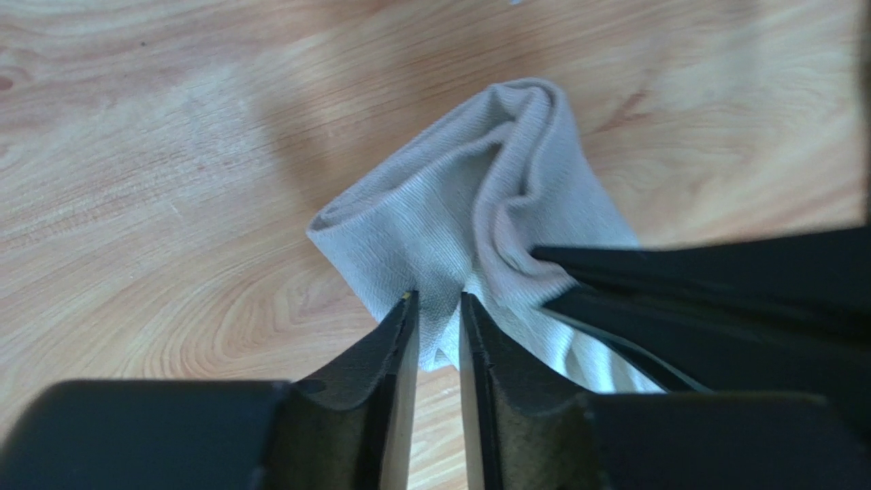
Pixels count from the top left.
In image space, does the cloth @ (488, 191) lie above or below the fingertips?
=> above
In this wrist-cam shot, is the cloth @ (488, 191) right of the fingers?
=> yes
